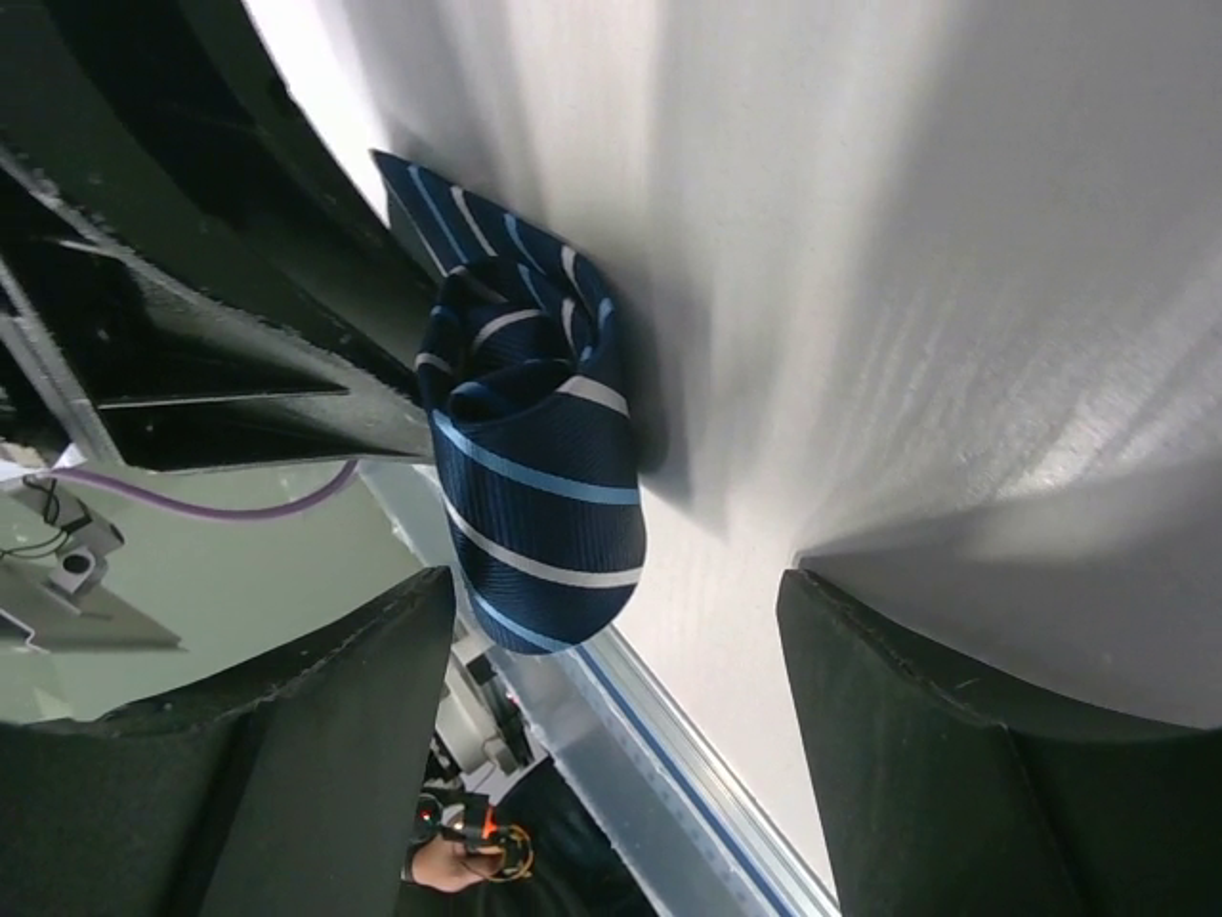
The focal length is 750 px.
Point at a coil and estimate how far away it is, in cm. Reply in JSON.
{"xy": [535, 459], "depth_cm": 14.1}
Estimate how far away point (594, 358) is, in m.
0.150
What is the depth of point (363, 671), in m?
0.094
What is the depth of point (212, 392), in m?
0.162
